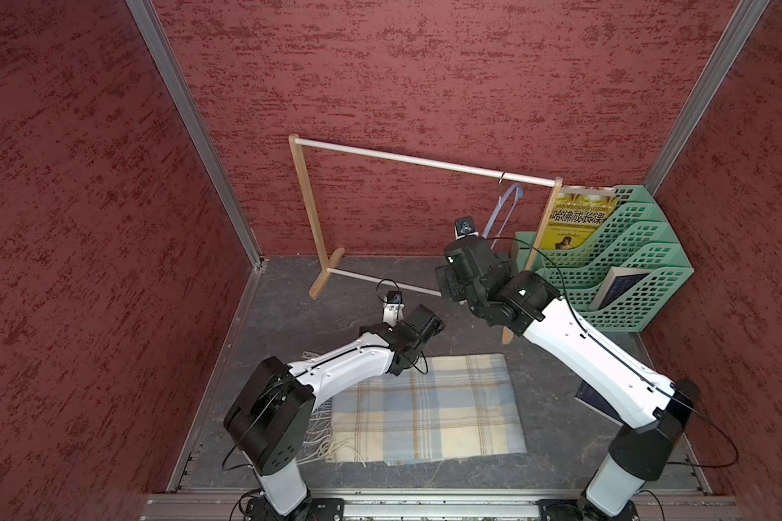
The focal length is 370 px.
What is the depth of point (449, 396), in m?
0.907
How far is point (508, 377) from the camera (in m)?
0.951
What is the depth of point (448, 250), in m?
0.550
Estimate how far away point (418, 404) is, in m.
0.896
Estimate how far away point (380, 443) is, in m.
0.837
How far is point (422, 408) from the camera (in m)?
0.887
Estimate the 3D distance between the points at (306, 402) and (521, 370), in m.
0.671
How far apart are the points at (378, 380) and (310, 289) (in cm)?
38.3
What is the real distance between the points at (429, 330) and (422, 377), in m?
0.264
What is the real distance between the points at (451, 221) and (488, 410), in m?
0.578
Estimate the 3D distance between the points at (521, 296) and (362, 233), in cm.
78.3
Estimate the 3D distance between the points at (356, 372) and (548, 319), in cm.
29.0
